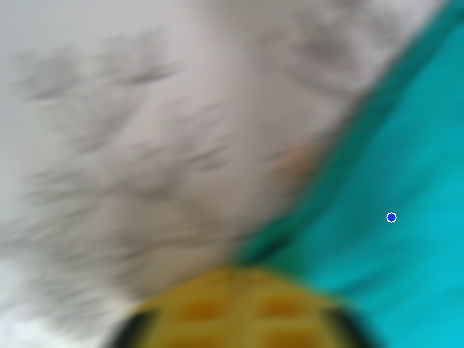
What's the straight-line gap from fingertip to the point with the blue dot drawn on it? 5.7 centimetres
